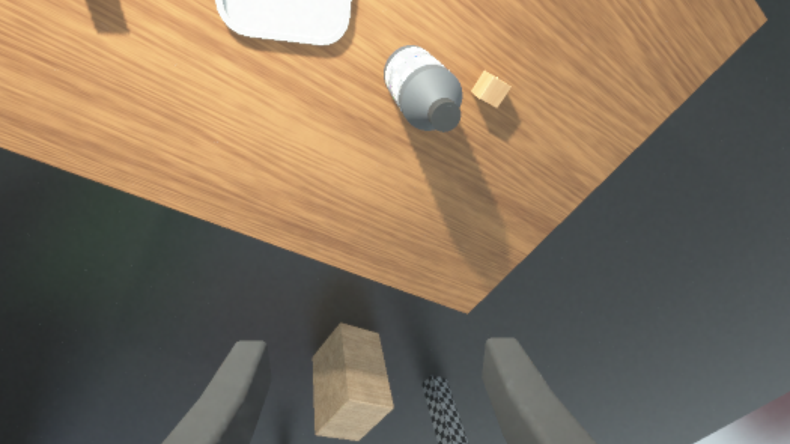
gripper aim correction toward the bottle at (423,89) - 49 mm to the right / 68 mm up.
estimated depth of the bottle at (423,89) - 385 mm.
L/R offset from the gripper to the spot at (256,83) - 146 mm to the left.
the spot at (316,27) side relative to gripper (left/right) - Left.
